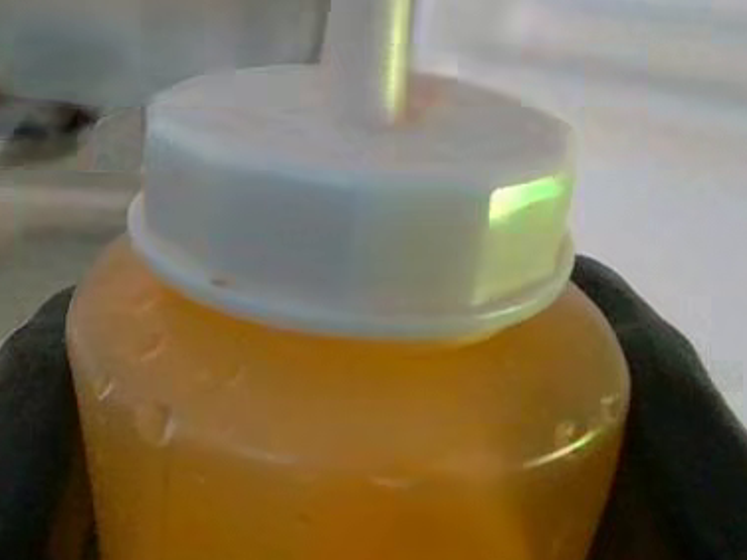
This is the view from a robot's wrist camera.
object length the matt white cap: 3.3 cm
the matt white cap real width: 1.6 cm
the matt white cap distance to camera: 5.5 cm
